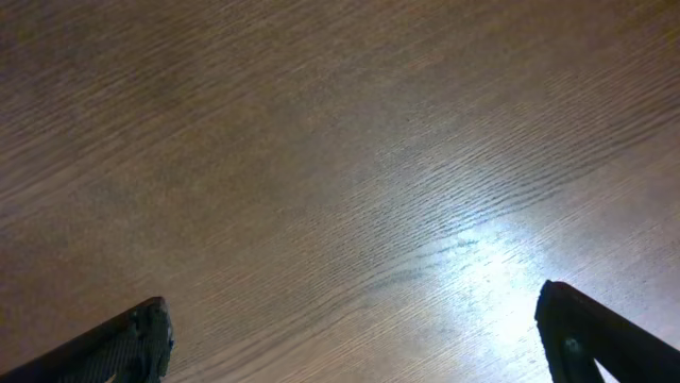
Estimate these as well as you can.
(1) Distance from the surface at (588, 45) to the surface at (421, 35)? Roughly is fine.
Solution: 13 cm.
(2) Can you tell how far the surface at (207, 212) is from the camera? Roughly is fine.
Solution: 22 cm.
(3) Along the camera's optical axis, how much farther is the surface at (588, 45) than the surface at (56, 130)? Roughly is fine.
Solution: 5 cm.
(4) Give me the depth of the surface at (589, 54). Roughly is fine.
Solution: 24 cm.
(5) So how far away from us is the surface at (421, 35) in this picture? Roughly is fine.
Solution: 22 cm.
(6) distance camera the surface at (406, 192)
Roughly is fine.
Solution: 24 cm.
